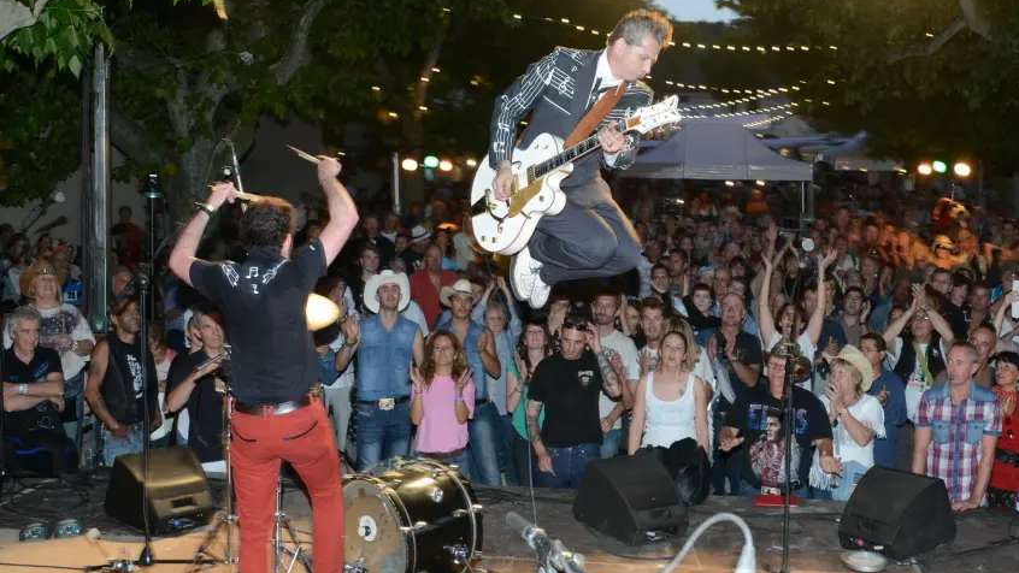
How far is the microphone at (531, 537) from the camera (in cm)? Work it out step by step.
Edges: (509, 511), (550, 553)
True size across the view ≈ 16.6 cm
Size in the image = √((550 − 509)² + (553 − 511)²) = 59 px
Focal length ≈ 1210 px
Distance from the camera = focal length × true size / size in the image = 1210 × 16.6 / 59 = 340.4 cm
